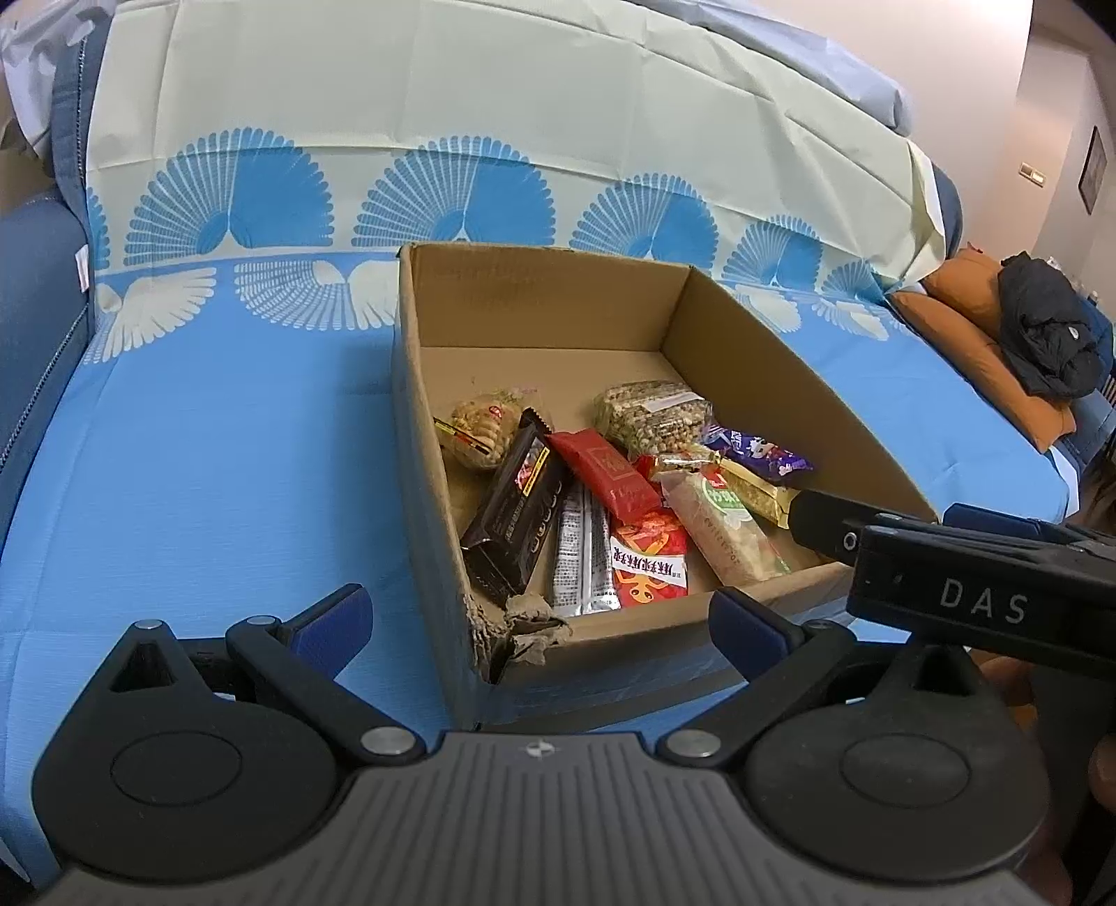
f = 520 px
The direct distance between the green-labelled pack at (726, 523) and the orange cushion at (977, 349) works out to 101 cm.
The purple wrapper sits 37 cm from the camera.
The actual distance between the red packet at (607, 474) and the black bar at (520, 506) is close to 6 cm.
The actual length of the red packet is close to 7 cm.
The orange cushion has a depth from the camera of 81 cm.
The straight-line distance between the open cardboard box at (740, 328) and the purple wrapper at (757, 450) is 12 cm.
